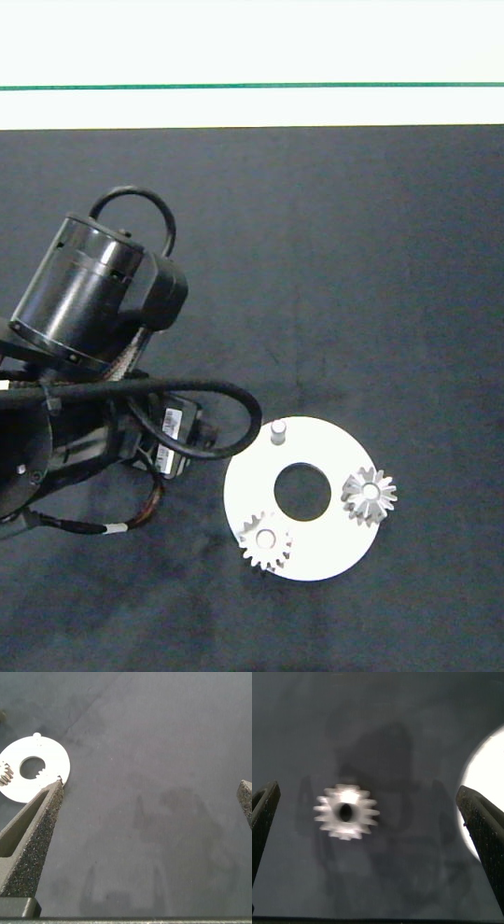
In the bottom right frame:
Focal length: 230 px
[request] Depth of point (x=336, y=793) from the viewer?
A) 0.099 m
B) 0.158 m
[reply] B
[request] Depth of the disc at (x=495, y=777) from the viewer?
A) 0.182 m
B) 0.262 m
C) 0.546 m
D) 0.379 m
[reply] A
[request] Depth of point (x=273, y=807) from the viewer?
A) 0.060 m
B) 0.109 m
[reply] B
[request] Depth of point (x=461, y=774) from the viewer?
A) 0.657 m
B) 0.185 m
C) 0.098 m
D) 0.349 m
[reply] B
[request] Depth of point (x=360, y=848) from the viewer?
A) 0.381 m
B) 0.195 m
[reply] B
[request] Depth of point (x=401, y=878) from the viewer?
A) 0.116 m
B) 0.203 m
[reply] B
